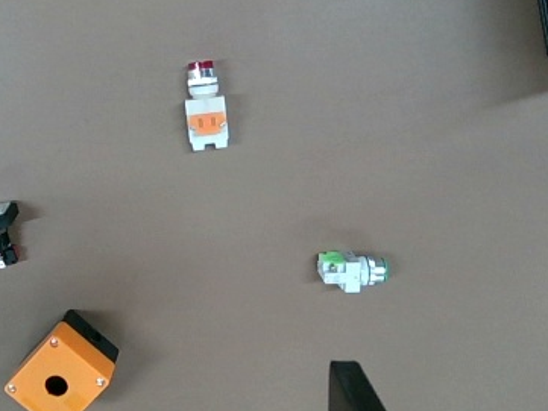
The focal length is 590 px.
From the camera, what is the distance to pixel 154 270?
599 mm

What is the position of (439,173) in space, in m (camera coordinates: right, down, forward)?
(0.161, -0.033, 0.605)

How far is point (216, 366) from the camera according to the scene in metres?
0.632

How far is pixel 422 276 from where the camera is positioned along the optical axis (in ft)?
2.069

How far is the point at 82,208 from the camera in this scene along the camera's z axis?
575 mm

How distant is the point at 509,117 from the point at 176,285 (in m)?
0.368

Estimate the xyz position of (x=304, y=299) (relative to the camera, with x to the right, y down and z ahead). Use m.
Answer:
(0.029, 0.095, 0.623)

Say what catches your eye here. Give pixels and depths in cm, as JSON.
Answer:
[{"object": "orange box", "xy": [64, 372], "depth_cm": 55.0}]

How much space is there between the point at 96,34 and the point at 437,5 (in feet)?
1.064

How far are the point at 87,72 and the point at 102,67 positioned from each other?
0.051ft

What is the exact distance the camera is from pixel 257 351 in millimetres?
633

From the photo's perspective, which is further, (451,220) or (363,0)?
(451,220)

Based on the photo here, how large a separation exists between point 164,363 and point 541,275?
0.397 meters

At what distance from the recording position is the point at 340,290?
62.5 cm

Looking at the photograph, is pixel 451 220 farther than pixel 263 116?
Yes

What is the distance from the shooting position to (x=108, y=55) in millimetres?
540

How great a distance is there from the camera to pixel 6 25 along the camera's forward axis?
522 mm

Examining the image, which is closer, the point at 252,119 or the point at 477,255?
the point at 252,119
